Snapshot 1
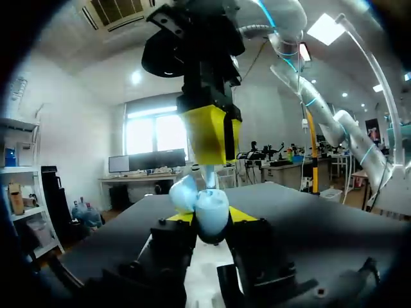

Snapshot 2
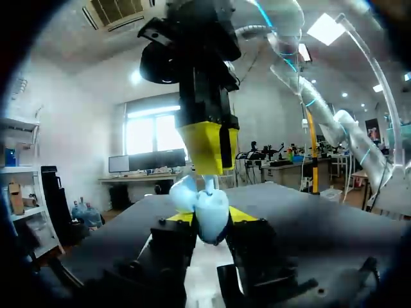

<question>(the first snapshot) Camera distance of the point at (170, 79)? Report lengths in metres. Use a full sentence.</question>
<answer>The point at (170, 79) sits 2.29 metres from the camera.</answer>
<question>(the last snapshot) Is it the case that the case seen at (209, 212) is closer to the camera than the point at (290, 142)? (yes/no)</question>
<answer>yes</answer>
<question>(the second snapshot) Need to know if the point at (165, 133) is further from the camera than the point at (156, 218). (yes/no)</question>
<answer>yes</answer>
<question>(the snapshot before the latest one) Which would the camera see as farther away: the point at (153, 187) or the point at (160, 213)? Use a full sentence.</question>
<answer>Ranking the point at (153, 187) and the point at (160, 213) by depth, the farther comes out as the point at (153, 187).</answer>
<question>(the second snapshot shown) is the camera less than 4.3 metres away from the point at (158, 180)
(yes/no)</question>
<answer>yes</answer>
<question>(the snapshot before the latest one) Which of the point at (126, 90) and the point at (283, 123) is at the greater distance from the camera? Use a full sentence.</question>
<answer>From the camera's viewpoint, the farther of the point at (126, 90) and the point at (283, 123) is the point at (283, 123).</answer>
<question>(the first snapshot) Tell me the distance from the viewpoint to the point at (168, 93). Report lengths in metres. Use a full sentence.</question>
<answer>Measured from the camera, the point at (168, 93) is 2.77 metres away.</answer>
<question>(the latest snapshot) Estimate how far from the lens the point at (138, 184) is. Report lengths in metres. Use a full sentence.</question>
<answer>The point at (138, 184) has a depth from the camera of 2.49 metres.</answer>
